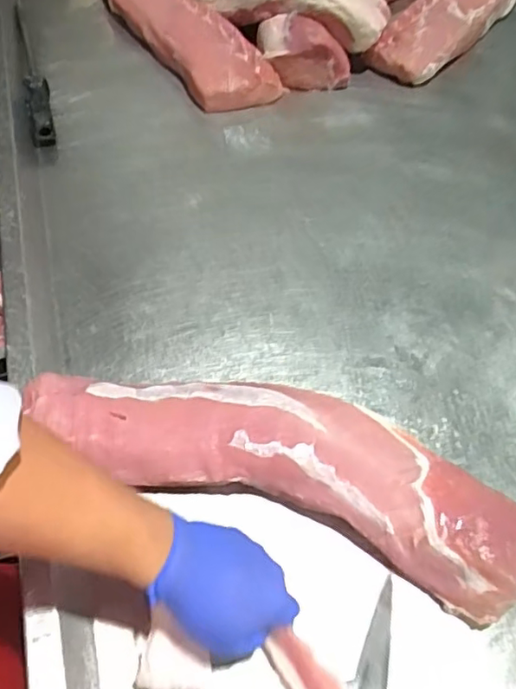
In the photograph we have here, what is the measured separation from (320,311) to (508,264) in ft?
0.801

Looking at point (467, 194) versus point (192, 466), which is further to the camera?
point (467, 194)

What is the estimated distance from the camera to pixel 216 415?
52.6 cm

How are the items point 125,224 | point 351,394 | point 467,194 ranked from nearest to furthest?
1. point 351,394
2. point 125,224
3. point 467,194

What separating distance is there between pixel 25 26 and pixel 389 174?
67.7 cm

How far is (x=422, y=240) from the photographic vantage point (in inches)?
28.77

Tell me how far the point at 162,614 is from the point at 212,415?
0.546 ft

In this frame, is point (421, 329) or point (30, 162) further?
point (30, 162)

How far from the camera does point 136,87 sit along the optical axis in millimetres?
857

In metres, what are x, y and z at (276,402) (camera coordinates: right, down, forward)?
(0.017, 0.054, 0.535)

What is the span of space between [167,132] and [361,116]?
0.995ft

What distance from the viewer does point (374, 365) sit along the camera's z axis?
62.4 cm

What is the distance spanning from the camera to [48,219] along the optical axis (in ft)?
2.380

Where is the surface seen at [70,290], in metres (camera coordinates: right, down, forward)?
(-0.217, -0.063, 0.653)

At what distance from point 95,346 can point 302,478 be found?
0.861 feet

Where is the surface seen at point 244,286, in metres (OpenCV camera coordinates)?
(-0.016, -0.069, 0.673)

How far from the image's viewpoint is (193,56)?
88.0 cm

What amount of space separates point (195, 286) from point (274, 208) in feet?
0.633

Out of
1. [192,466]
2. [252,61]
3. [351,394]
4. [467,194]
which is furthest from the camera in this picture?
[252,61]

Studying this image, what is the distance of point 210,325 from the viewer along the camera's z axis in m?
0.635

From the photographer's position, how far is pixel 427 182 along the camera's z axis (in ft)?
2.671

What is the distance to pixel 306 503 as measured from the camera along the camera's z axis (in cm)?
51.0

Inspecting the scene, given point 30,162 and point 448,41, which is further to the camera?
point 448,41
